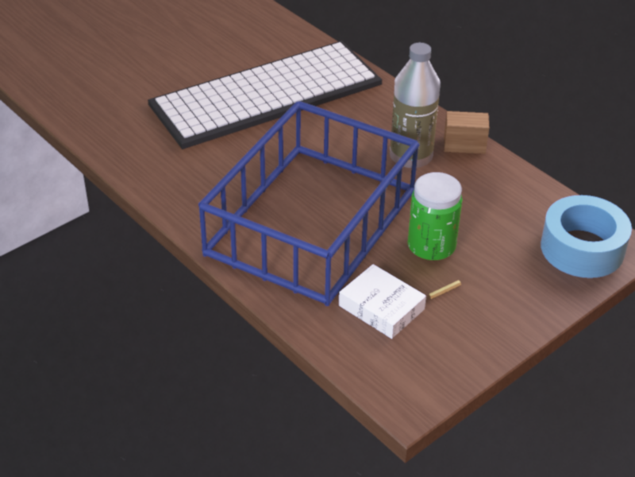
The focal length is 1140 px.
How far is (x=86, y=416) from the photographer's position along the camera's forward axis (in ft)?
7.277

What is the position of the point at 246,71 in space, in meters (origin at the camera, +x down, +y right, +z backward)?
(-0.273, -0.116, -1.859)

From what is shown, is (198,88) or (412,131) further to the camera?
(198,88)

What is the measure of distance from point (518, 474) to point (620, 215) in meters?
0.741

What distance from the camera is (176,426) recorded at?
220.4cm

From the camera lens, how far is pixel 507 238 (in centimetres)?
159.6

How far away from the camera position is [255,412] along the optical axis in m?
2.232

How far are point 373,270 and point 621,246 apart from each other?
0.333 metres

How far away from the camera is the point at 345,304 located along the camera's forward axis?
1485mm

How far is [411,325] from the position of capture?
147.2cm

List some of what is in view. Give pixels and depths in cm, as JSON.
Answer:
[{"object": "block", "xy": [466, 132], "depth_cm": 170.9}]

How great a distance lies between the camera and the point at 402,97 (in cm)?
163.1

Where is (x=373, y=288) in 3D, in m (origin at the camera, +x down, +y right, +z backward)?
(0.066, 0.073, -1.482)

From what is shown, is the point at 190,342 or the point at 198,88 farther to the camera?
the point at 190,342

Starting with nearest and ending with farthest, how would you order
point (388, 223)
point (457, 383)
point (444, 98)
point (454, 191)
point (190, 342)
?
1. point (457, 383)
2. point (454, 191)
3. point (388, 223)
4. point (190, 342)
5. point (444, 98)

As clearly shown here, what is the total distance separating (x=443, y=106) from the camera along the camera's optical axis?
2.982 metres

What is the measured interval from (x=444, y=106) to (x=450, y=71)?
0.159 metres

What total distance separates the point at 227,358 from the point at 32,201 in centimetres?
58.4
